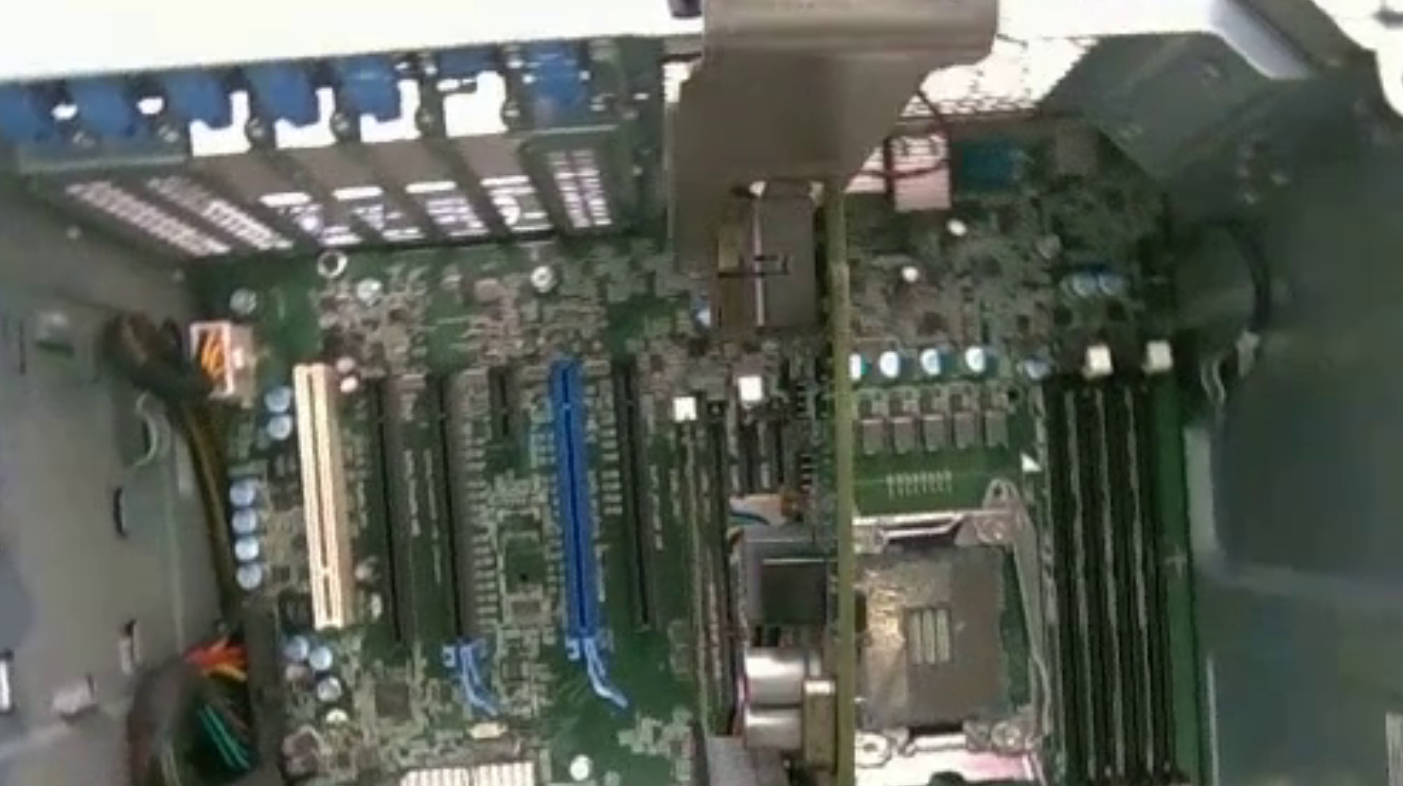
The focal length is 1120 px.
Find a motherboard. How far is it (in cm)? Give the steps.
Location: (526, 489)
Edges: (259, 651), (1184, 540)
Span in pixels = √((1184 − 259)² + (651 − 540)²) = 932 px
Real span ≈ 31.1 cm
Distance = focal length × real span ÷ span in pixels = 1120 × 31.1 ÷ 932 = 37.4 cm
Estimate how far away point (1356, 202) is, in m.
0.267
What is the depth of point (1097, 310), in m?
0.376
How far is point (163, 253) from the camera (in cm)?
35.1
